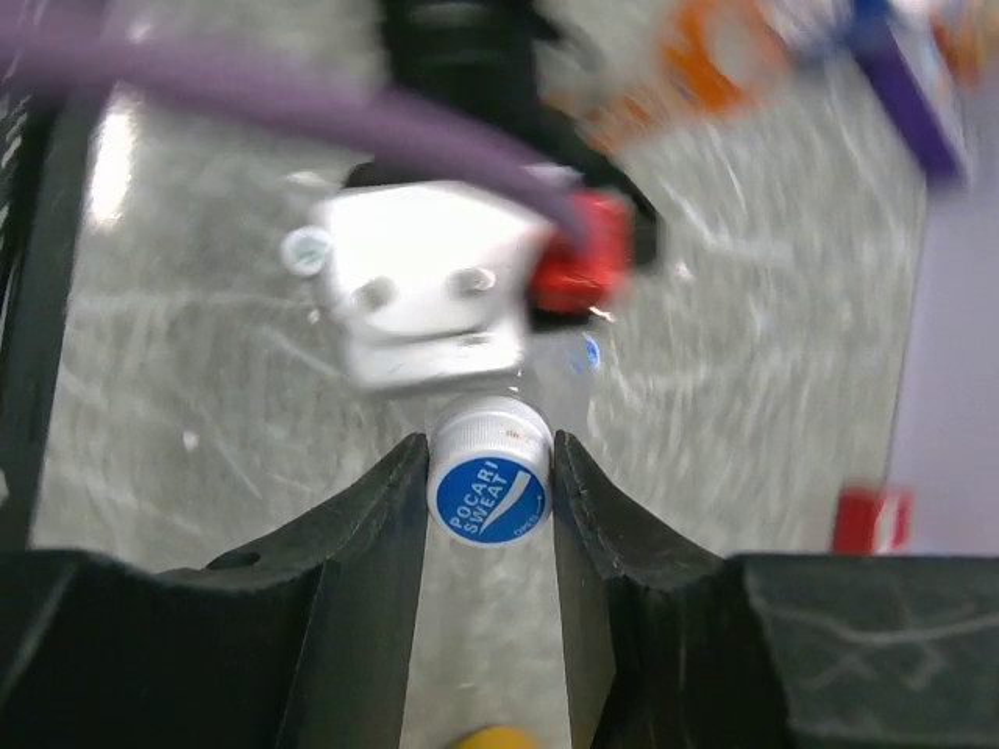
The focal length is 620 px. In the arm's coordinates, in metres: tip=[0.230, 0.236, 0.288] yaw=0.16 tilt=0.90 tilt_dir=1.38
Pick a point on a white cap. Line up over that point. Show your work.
White cap: pixel (490, 443)
Spot straight below the gripper: (489, 447)
Gap right in the image: about -0.006 m
Gap up in the image: about 0.004 m
Image right, in the arm's axes = (cos(yaw), sin(yaw)) = (cos(0.16), sin(0.16)) = (0.987, 0.159)
Image up, in the arm's axes = (-sin(yaw), cos(yaw)) = (-0.159, 0.987)
Move = gap right * image right + gap up * image up = -0.006 * (0.987, 0.159) + 0.004 * (-0.159, 0.987) = (-0.007, 0.003) m
New position = tip + move = (0.230, 0.236) + (-0.007, 0.003) = (0.223, 0.239) m
Length of the move = sqrt((-0.007)^2 + 0.003^2) = 0.008 m
Lined up already (within 0.02 m)? 0.008 < 0.02, so yes
